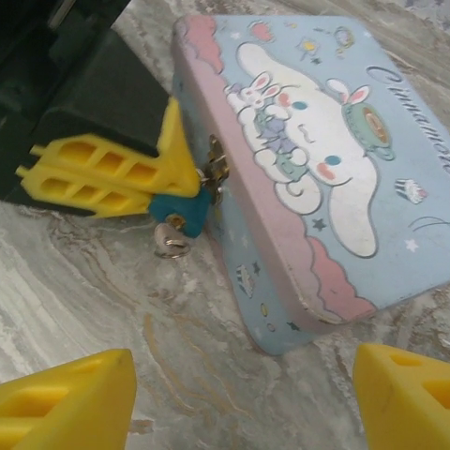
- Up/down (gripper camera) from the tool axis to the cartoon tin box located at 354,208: up
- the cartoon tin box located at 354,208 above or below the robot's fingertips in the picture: above
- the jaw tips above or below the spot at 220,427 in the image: above
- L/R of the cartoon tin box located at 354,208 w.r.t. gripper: right
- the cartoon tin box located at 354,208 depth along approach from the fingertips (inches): 3
